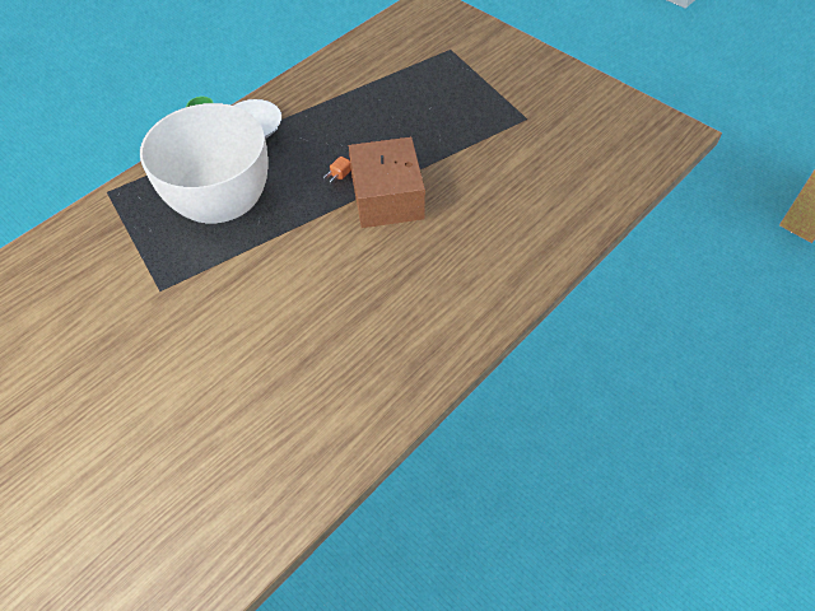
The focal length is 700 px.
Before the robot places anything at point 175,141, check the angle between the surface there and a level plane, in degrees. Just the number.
81

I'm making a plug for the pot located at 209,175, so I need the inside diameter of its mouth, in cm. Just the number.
16.8

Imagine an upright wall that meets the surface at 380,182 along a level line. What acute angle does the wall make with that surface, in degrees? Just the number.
90

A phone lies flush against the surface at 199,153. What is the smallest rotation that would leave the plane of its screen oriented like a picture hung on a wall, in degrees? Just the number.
23

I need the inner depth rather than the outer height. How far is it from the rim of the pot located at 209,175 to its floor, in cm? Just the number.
9.2

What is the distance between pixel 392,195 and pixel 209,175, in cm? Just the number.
31.0

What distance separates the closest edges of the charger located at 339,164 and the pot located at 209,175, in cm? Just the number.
8.4

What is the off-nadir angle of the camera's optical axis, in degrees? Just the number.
35

